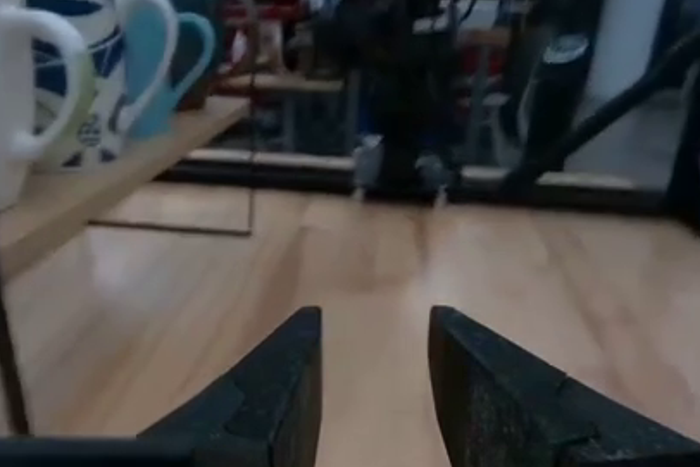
### How far is the pale teal mug at (147, 47) beyond where the jaws currently end, along the gripper axis?
About 24.8 cm, forward only.

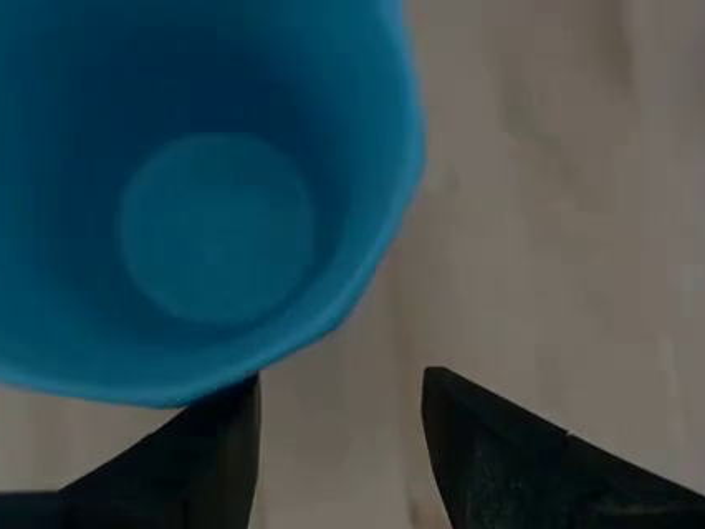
### How far is the blue mug beyond where the jaws currently end, along the gripper axis?
About 5.5 cm, forward only.

